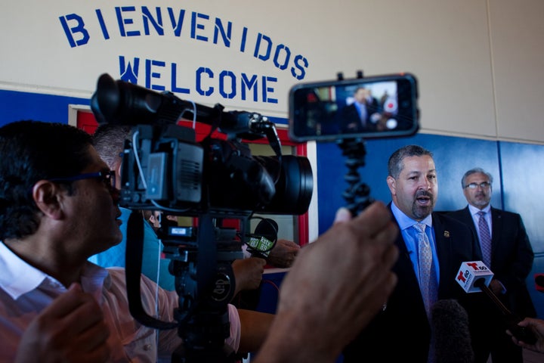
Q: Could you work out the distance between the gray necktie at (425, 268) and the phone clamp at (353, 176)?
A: Estimated: 1.08 meters.
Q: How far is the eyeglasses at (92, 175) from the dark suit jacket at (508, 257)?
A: Somewhere around 2.12 meters.
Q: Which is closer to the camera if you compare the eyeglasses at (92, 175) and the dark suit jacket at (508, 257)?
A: It looks like the eyeglasses is nearer.
